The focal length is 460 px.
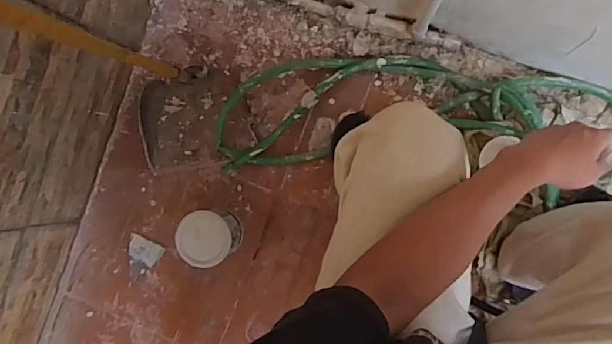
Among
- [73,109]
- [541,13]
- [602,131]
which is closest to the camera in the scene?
[602,131]

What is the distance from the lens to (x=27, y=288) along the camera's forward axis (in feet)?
3.252

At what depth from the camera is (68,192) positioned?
1.000 m

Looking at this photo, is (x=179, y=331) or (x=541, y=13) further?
(x=179, y=331)

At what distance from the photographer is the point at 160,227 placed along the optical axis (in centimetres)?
105.7

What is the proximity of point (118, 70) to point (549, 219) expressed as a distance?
2.965 feet

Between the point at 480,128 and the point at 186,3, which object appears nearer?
the point at 480,128

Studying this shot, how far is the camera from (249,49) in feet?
3.358

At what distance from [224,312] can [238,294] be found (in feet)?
0.171

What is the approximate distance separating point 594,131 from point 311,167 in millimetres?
590

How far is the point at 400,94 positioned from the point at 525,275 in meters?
0.434

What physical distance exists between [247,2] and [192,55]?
0.172 metres

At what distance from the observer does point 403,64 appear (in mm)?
958

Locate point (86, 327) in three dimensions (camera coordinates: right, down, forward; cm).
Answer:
(-51.9, 36.9, 108.4)

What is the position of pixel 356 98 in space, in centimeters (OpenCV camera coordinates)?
(11.0, -15.8, 99.2)

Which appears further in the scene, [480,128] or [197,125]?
[197,125]

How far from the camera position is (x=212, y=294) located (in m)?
1.041

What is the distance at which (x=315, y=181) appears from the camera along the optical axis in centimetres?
100.8

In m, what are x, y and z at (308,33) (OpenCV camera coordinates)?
(0.004, -0.302, 1.000)

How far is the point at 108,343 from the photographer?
1.081 metres

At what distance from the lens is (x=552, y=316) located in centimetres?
53.9

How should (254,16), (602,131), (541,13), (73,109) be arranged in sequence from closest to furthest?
(602,131) < (541,13) < (73,109) < (254,16)

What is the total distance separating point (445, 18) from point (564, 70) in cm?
25.2
